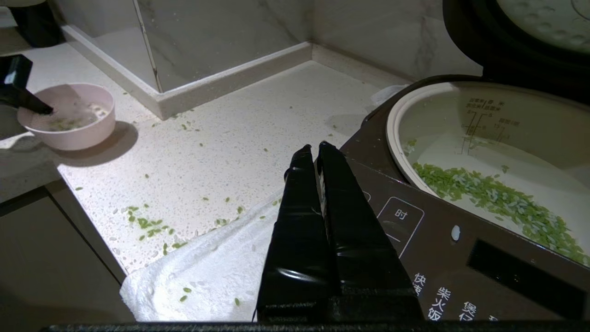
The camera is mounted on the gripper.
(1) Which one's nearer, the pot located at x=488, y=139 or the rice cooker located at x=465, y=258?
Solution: the rice cooker
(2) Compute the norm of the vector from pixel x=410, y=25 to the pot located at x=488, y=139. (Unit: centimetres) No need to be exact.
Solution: 34cm
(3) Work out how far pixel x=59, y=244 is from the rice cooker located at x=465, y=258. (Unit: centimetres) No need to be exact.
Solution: 69cm
